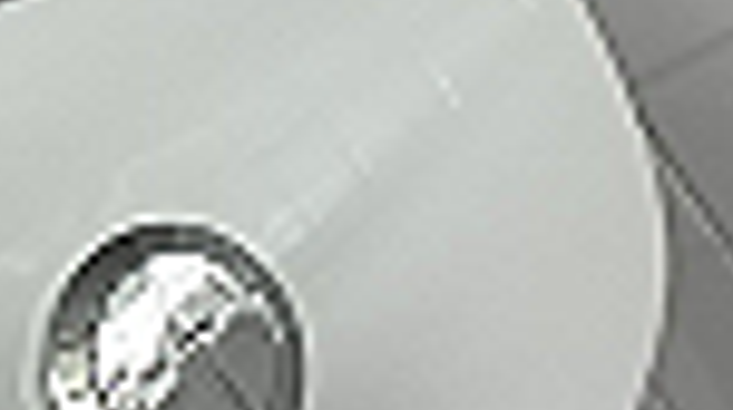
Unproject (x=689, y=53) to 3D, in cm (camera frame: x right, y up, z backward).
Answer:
(12.6, 6.0, -35.6)

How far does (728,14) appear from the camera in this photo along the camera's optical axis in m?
0.341

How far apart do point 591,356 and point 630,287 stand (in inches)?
1.26

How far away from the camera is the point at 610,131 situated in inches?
12.31

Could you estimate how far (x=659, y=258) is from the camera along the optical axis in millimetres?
302

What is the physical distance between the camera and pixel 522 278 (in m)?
0.263

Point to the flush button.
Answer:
(171,356)

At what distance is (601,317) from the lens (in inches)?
10.90

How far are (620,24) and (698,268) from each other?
11.6 centimetres

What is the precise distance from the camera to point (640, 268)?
11.58 inches

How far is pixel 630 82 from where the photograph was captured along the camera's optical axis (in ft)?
1.228

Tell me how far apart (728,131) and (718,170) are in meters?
0.018

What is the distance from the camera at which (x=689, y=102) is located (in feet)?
1.200

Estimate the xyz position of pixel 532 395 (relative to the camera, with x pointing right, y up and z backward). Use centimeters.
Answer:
(4.5, -5.3, -25.1)
